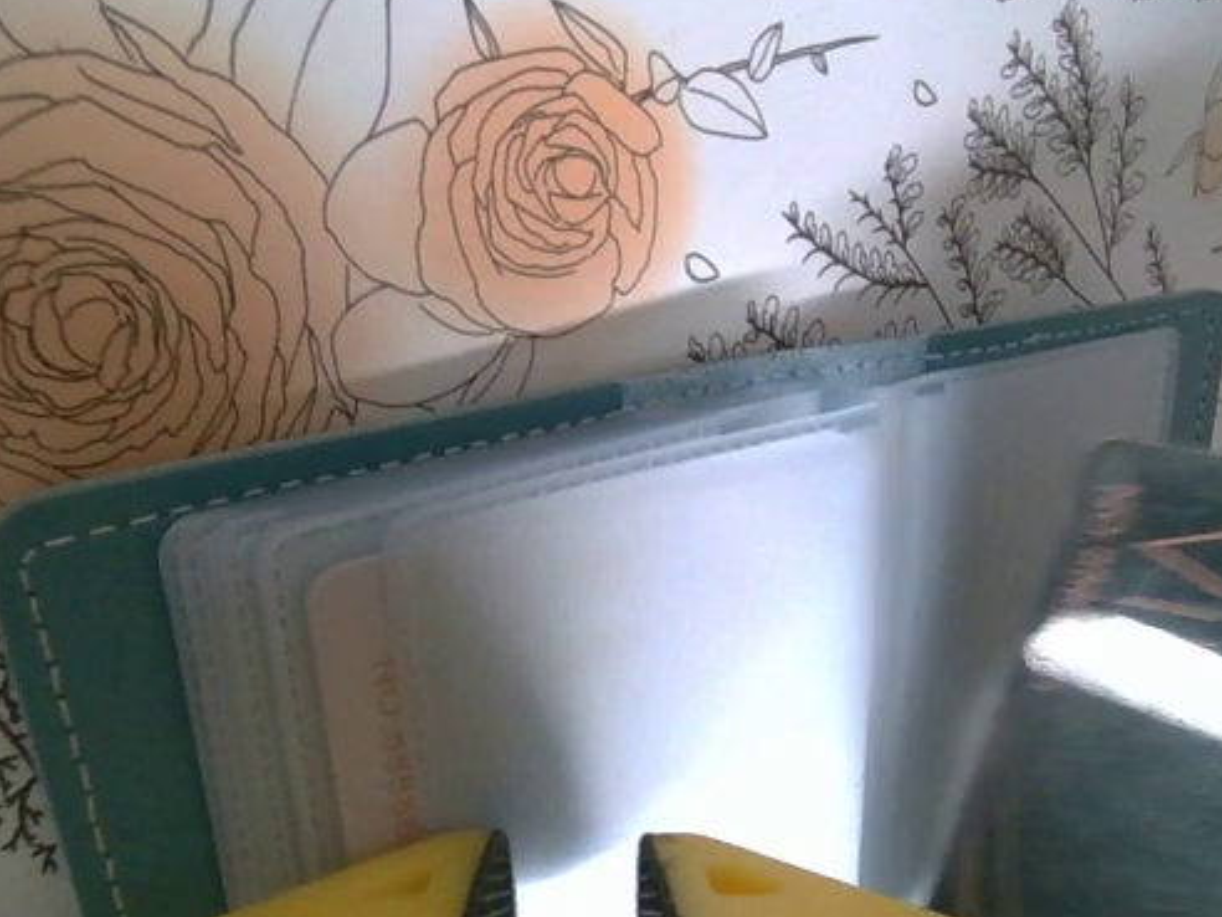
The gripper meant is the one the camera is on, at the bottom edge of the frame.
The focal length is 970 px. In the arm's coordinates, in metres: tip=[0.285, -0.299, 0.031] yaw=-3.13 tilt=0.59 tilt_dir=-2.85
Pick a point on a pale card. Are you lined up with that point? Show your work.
Pale card: at (373, 719)
Going straight down, the gripper lands at: (545, 848)
Error right in the picture ≈ -0.017 m
Error up in the picture ≈ 0.019 m
Picture right, in the arm's axes = (cos(yaw), sin(yaw)) = (cos(-3.13), sin(-3.13)) = (-1.000, -0.012)
Picture up, in the arm's axes = (-sin(yaw), cos(yaw)) = (0.012, -1.000)
Move = error right · picture right + error up · picture up = -0.017 · (-1.000, -0.012) + 0.019 · (0.012, -1.000) = (0.017, -0.019) m
Target = tip + move = (0.285, -0.299) + (0.017, -0.019) = (0.302, -0.318) m
Length of the move = √(0.017² + (-0.019)²) = 0.025 m
Lined up (within 0.02 m)? 0.025 ≥ 0.02, so no
